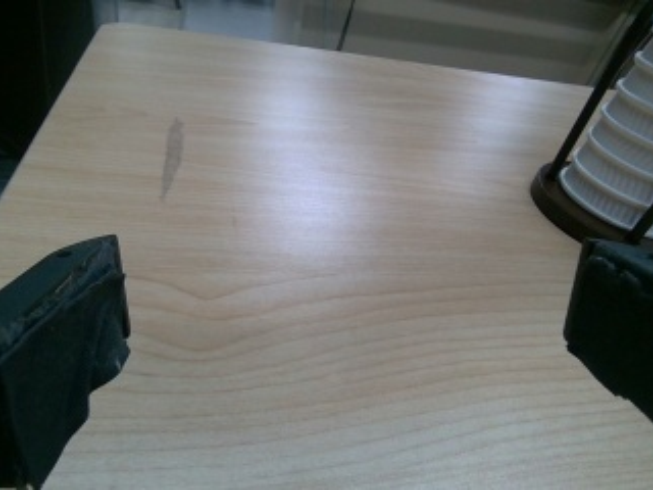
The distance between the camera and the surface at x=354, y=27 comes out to 1476 mm.
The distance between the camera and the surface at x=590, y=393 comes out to 182 mm.
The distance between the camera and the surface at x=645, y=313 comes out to 76 mm.
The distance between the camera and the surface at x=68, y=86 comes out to 286 mm.
